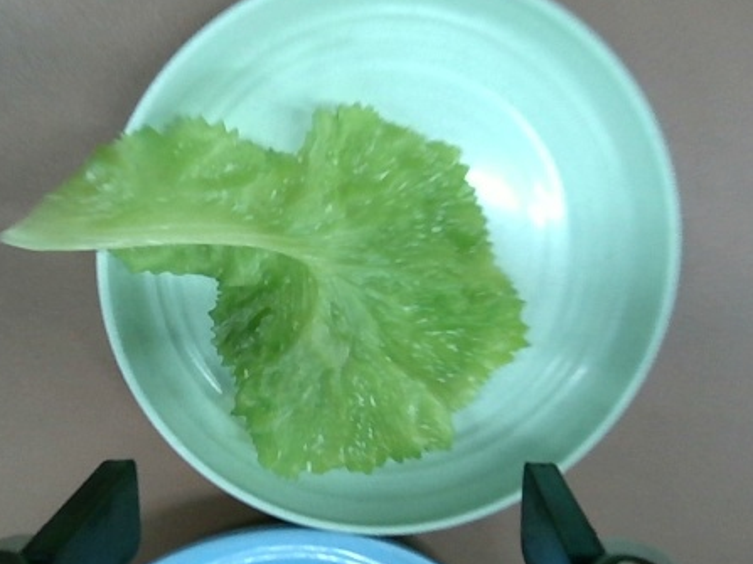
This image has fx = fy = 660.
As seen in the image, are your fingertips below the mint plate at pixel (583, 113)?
Yes
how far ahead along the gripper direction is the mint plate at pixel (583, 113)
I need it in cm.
7.2cm
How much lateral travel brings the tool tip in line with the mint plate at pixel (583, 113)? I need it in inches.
Right 3.3in
